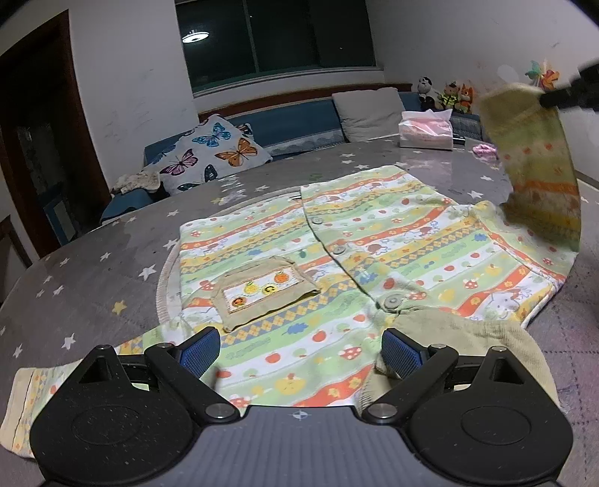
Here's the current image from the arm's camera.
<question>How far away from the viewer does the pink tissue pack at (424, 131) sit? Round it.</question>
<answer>The z-distance from the camera to the pink tissue pack at (424, 131) is 0.51 metres.</answer>
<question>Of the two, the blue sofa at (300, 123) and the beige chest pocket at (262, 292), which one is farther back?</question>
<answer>Of the blue sofa at (300, 123) and the beige chest pocket at (262, 292), the one farther from the camera is the blue sofa.</answer>
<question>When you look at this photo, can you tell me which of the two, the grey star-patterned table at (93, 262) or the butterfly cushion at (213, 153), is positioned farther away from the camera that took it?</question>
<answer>Comparing the grey star-patterned table at (93, 262) with the butterfly cushion at (213, 153), the object at greater depth is the butterfly cushion.</answer>
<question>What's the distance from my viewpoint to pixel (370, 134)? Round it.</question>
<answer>From the lens, pixel (370, 134) is about 1.85 metres away.</answer>
